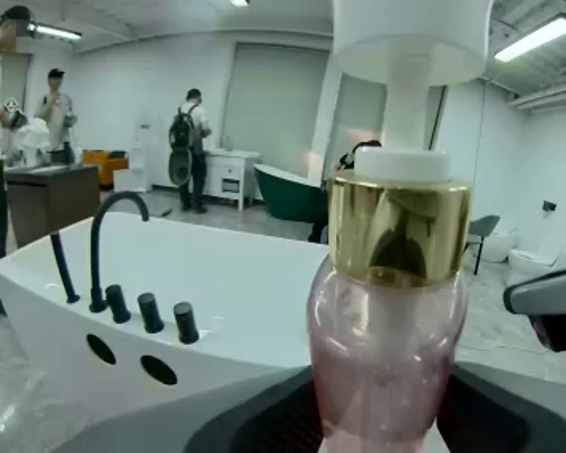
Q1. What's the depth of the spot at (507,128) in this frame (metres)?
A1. 2.7 m

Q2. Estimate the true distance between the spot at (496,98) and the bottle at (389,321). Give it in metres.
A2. 4.7 m

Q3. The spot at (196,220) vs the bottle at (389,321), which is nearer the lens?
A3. the bottle at (389,321)

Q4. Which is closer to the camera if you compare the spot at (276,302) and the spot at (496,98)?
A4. the spot at (276,302)

